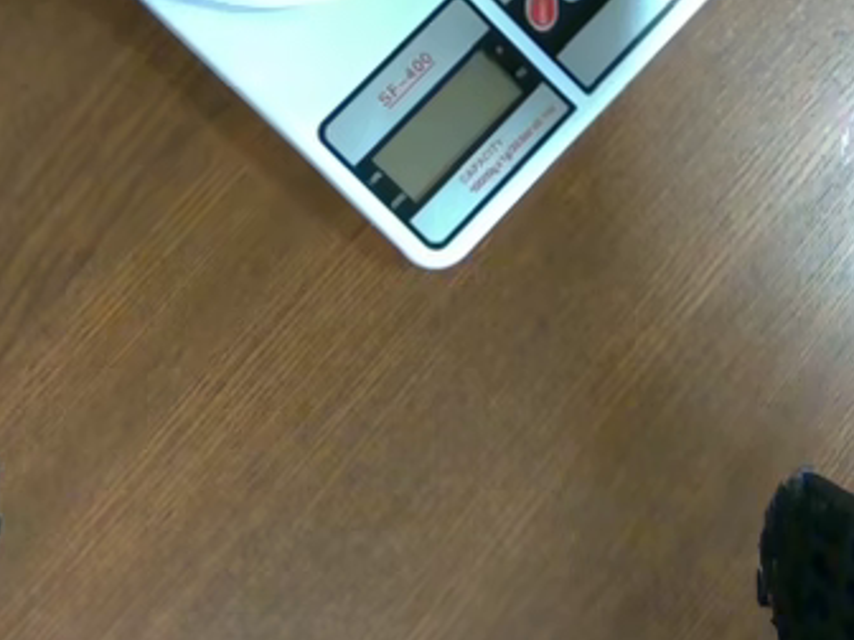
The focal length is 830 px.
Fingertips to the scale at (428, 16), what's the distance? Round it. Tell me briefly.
The Euclidean distance from the gripper fingertips to the scale at (428, 16) is 20 cm.

